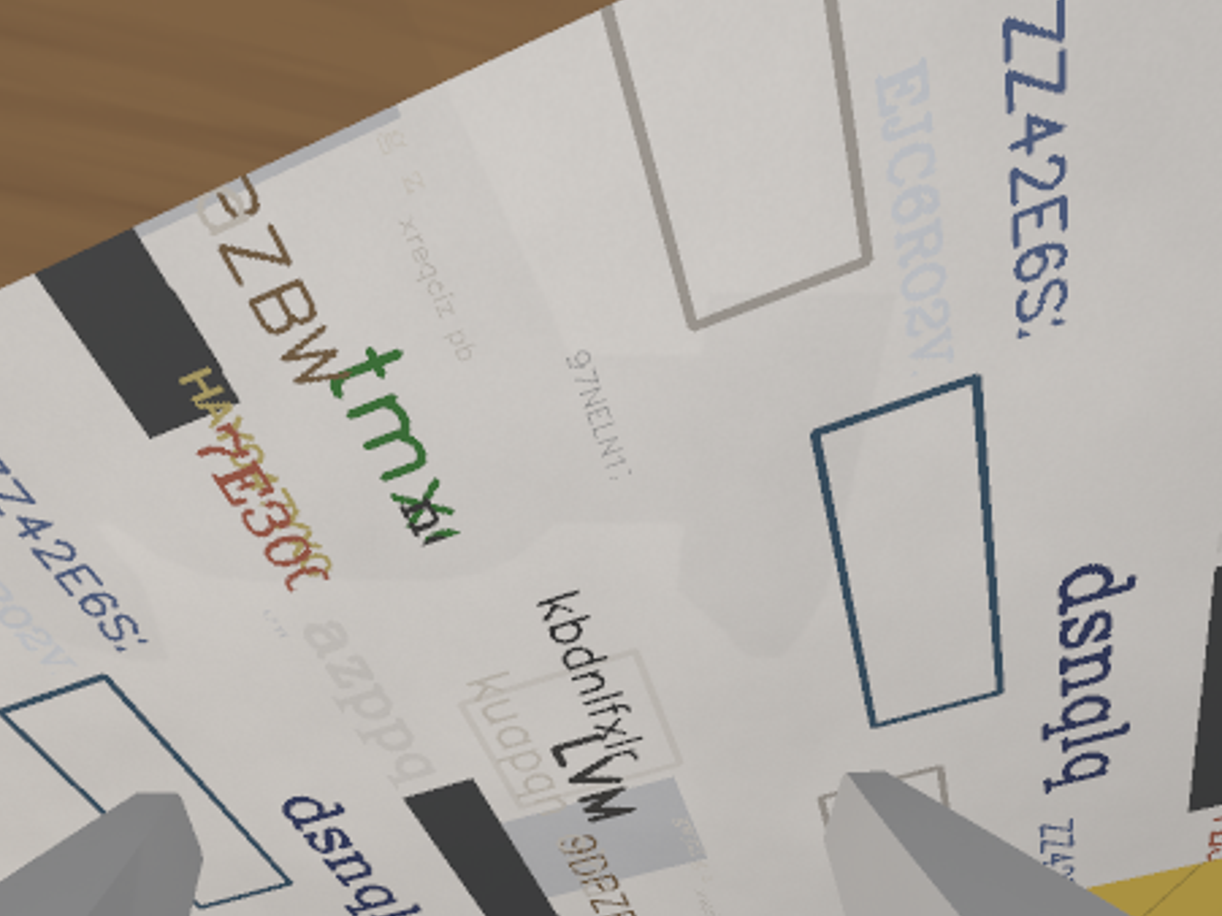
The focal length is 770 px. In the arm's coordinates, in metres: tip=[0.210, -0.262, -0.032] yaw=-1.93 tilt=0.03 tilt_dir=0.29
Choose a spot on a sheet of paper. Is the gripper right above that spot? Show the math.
Sheet of paper: pixel (619, 467)
Spot straight below the gripper: (515, 700)
Error right in the picture ≈ 0.017 m
Error up in the picture ≈ 0.050 m
Picture right, in the arm's axes = (cos(yaw), sin(yaw)) = (cos(-1.93), sin(-1.93)) = (-0.352, -0.936)
Picture up, in the arm's axes = (-sin(yaw), cos(yaw)) = (0.936, -0.352)
Move = error right * picture right + error up * picture up = 0.017 * (-0.352, -0.936) + 0.050 * (0.936, -0.352) = (0.041, -0.034) m
Goal = tip + move = (0.210, -0.262) + (0.041, -0.034) = (0.251, -0.296) m
Distance to move = sqrt(0.041^2 + (-0.034)^2) = 0.053 m
Lined up (within 0.02 m)? 0.053 >= 0.02, so no
